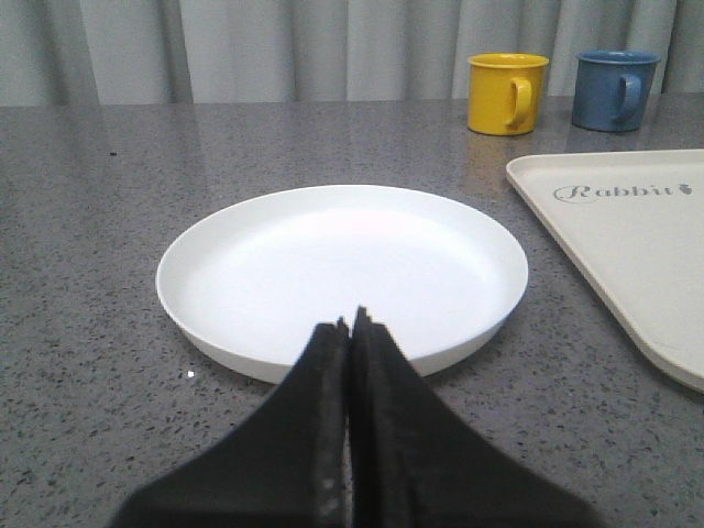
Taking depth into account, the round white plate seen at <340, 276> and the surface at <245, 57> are 47.7cm apart.
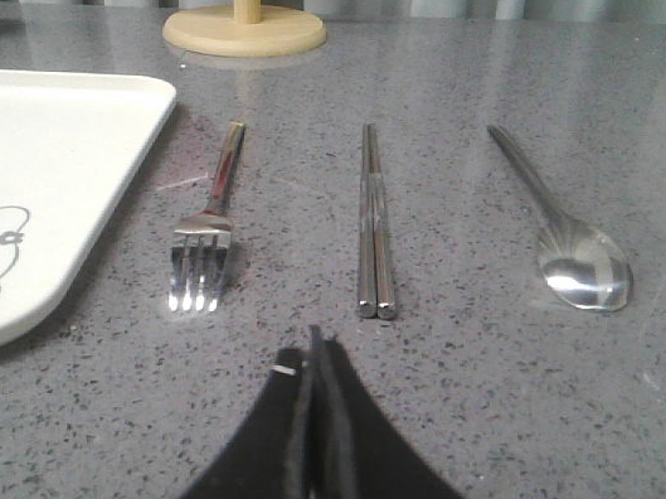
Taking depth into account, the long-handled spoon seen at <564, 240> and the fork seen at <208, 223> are 16.1cm apart.
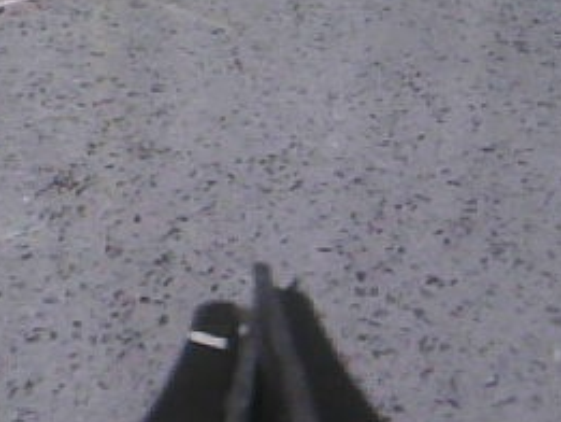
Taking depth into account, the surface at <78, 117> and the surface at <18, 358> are 8.3cm apart.
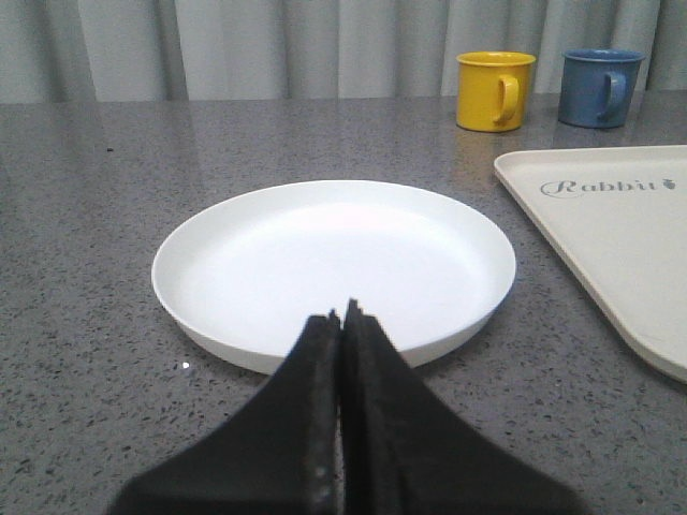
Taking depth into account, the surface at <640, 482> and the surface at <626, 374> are 5.3cm apart.
